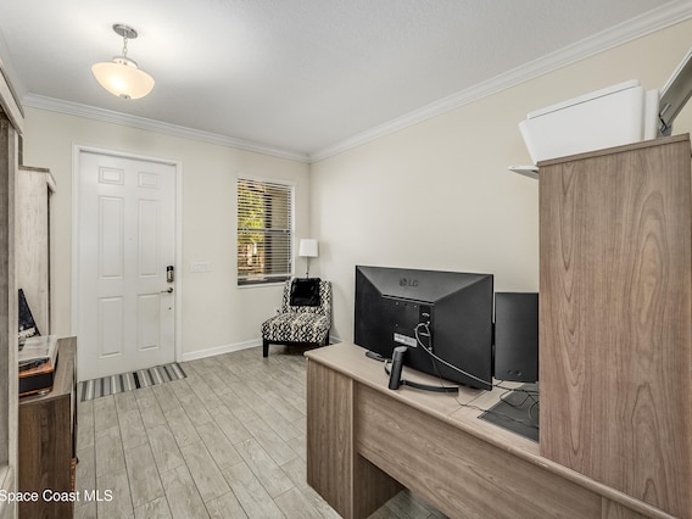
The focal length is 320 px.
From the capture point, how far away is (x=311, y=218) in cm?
474

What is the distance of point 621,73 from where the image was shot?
6.75 feet

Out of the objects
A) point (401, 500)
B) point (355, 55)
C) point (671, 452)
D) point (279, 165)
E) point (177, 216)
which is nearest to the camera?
point (671, 452)

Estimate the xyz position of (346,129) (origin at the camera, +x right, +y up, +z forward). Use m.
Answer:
(0.00, 1.51, 3.69)

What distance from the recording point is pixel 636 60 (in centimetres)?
200

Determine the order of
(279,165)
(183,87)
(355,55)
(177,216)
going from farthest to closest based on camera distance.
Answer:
(279,165)
(177,216)
(183,87)
(355,55)

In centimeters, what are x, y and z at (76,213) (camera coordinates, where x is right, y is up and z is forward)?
(-261, 44, 302)

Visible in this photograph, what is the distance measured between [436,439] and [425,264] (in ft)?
6.61

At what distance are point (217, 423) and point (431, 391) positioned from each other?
1.90m

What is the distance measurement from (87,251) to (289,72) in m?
2.62

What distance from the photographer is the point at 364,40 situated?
83.0 inches

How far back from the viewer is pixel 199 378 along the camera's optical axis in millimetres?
3255

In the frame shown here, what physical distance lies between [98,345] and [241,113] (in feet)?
9.15

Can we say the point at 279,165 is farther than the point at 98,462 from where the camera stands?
Yes

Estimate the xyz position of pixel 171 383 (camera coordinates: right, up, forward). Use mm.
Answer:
(-1750, -1236, 3143)

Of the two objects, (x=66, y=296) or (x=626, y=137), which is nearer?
(x=626, y=137)

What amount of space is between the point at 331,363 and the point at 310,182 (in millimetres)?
3570

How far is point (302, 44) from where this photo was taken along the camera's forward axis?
214cm

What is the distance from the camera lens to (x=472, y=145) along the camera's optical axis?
9.08 feet

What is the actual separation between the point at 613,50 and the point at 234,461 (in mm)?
3598

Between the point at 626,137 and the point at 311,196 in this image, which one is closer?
the point at 626,137

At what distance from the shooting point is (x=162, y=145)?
11.5 feet

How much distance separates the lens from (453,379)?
53.5 inches
